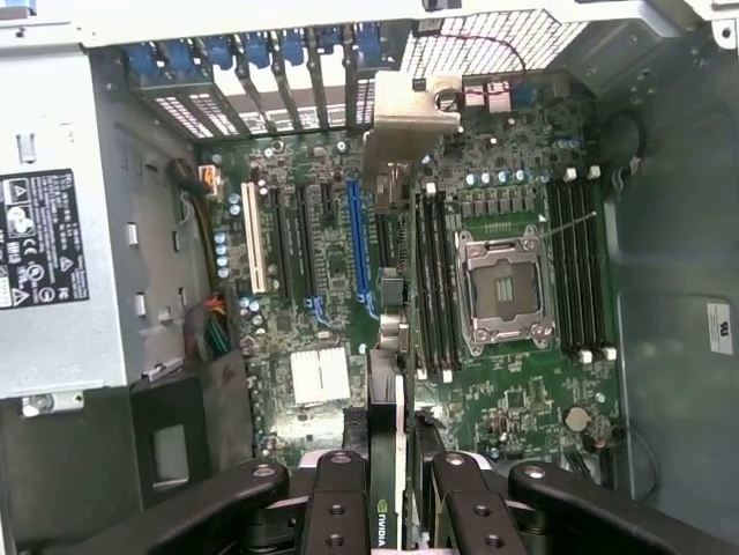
### How distant is the surface at [120, 152] from the surface at [260, 431]?
[1] 157mm
[2] 236mm
2

### So is the surface at [147, 29] further from the camera than 400mm, would you say?
[1] Yes
[2] No
2

### Looking at this photo, what's the depth of the surface at [558, 427]?
[1] 382mm
[2] 760mm
[3] 192mm
1

### What depth does the camera see the surface at [120, 152] at?
[1] 1094mm
[2] 514mm
[3] 241mm
[4] 2330mm
3

### From the camera's viewpoint, is the surface at [260, 431] closer in than the surface at [706, 466]?
[1] Yes
[2] No
2

### Depth to the surface at [350, 17], please.
[1] 423mm
[2] 219mm
[3] 1585mm
[4] 819mm
2

### Let me check the distance from the surface at [505, 41] to the surface at [706, 466].
[1] 147mm
[2] 297mm
[3] 73mm
[4] 36mm
2

### Say the depth of the surface at [505, 41].
[1] 1284mm
[2] 276mm
[3] 595mm
[4] 128mm
2

